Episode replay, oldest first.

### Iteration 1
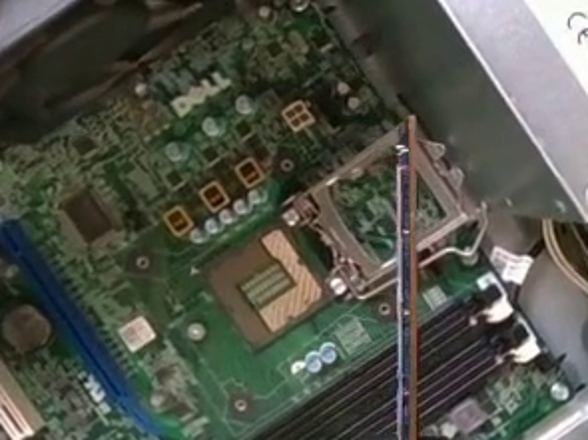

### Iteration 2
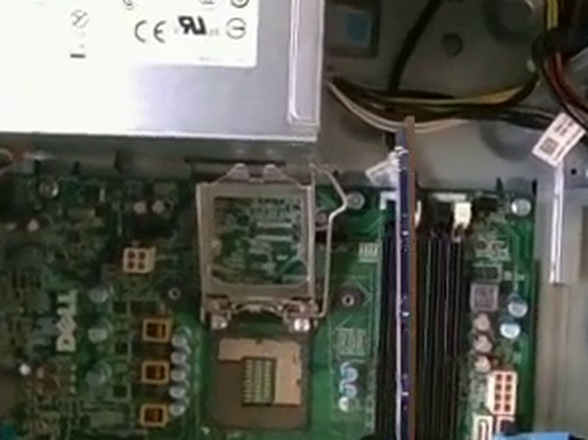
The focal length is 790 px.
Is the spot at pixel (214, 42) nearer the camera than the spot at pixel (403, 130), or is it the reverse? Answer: the spot at pixel (214, 42)
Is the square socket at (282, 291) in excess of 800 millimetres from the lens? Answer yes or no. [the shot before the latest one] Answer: no
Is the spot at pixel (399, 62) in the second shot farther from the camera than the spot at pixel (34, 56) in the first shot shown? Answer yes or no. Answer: yes
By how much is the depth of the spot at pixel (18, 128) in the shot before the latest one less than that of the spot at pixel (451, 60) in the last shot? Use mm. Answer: 75 millimetres
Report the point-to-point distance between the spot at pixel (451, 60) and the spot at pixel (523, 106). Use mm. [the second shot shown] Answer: about 38 millimetres
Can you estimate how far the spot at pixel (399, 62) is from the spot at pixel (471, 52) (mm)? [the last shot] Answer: about 33 millimetres
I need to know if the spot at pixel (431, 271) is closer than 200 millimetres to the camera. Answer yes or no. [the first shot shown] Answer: no
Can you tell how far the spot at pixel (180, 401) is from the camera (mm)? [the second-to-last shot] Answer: about 345 millimetres
